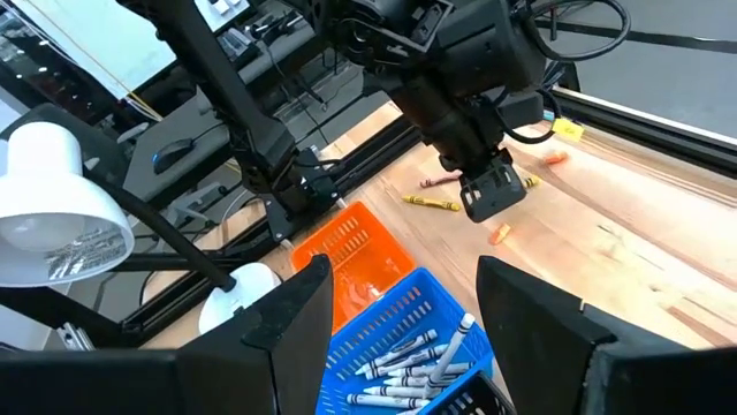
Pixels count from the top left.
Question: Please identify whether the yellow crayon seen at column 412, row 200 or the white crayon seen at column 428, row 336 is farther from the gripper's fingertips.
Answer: yellow crayon

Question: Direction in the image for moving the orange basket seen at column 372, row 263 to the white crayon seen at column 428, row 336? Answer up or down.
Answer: down

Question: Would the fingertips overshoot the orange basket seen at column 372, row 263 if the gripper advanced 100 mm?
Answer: no

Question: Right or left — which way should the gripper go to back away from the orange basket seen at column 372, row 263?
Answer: right

